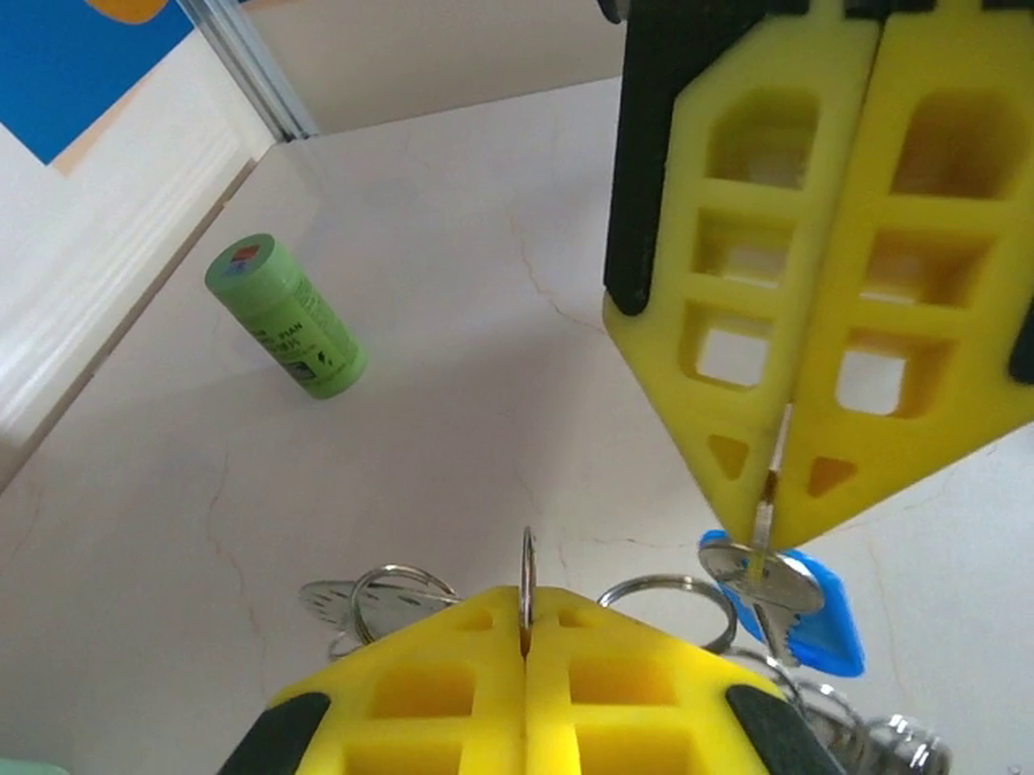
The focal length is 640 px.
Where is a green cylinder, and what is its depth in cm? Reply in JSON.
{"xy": [256, 278], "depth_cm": 36.3}
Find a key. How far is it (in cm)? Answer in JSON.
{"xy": [787, 593], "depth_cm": 9.4}
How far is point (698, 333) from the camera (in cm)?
8.2
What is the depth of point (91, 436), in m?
0.509
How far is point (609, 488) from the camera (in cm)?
32.1
